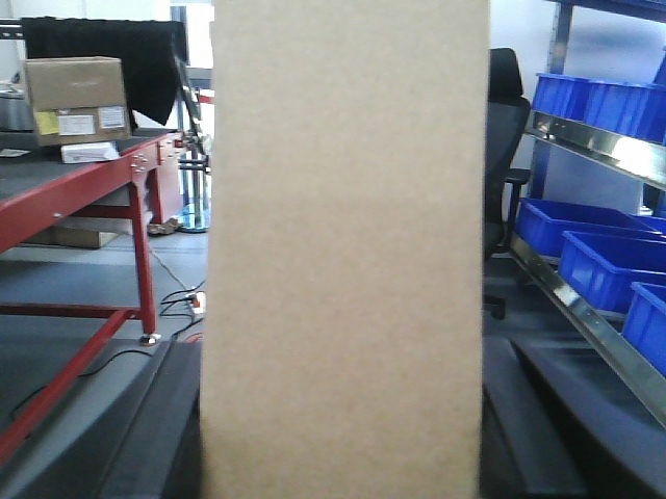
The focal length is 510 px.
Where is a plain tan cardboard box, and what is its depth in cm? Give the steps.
Pixel: (348, 250)
Edge pixels: (209, 246), (481, 252)
Size in the image = sqrt((481 - 209)**2 + (252 - 246)**2) = 272 px
True size ~ 4.3 cm
Distance from the camera = focal length * true size / size in the image = 510 * 4.3 / 272 = 8.1 cm
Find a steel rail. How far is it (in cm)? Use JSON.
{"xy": [567, 301], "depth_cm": 187.3}
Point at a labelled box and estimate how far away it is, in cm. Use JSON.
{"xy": [76, 99], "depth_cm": 165.8}
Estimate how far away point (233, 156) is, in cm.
8.0
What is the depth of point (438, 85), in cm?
8.1
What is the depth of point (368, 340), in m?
0.08
